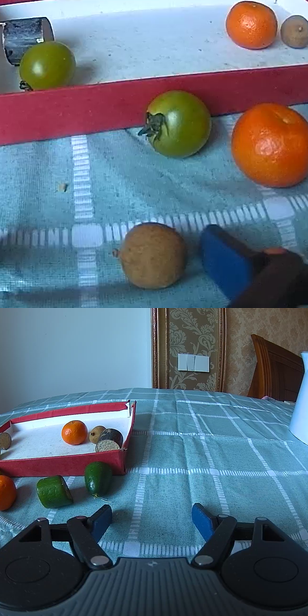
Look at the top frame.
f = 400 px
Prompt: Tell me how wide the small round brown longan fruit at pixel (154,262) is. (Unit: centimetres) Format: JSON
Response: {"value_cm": 2.6}

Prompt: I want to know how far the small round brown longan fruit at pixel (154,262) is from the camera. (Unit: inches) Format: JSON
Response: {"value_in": 5.4}

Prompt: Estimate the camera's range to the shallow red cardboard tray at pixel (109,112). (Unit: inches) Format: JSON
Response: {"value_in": 8.5}

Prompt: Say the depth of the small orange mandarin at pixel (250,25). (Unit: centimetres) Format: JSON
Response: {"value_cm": 29.1}

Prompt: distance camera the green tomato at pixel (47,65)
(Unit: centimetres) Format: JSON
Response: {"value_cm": 23.7}

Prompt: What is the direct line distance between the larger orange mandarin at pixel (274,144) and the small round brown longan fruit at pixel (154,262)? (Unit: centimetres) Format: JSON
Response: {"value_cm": 8.3}

